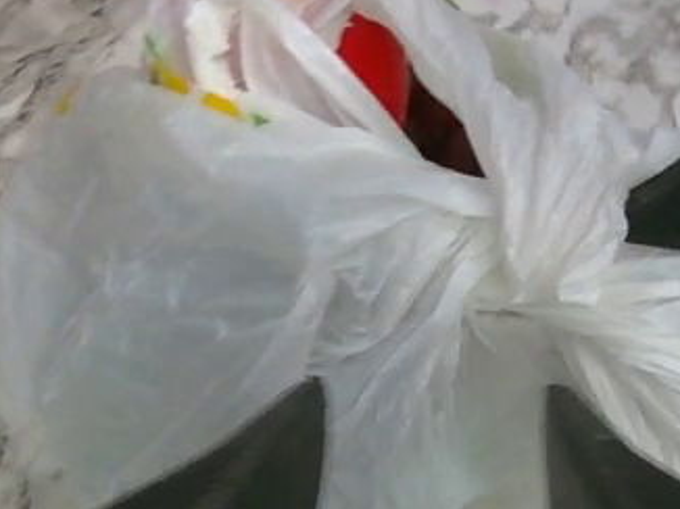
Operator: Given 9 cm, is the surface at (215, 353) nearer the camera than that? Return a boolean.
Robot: false
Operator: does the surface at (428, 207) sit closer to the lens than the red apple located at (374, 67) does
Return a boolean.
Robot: true
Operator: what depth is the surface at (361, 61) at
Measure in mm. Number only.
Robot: 228
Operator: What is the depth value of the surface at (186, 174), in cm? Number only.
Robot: 20.1
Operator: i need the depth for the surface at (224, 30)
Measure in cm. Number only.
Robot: 23.1
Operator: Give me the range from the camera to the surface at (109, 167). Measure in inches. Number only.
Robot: 8.5
